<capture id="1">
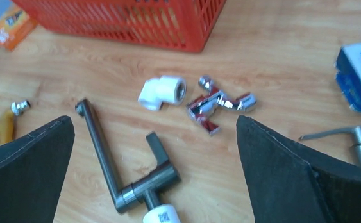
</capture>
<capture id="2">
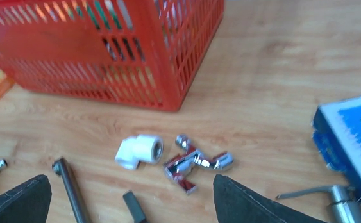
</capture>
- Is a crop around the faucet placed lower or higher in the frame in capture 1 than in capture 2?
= higher
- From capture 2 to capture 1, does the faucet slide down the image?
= no
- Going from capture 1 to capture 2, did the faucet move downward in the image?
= yes
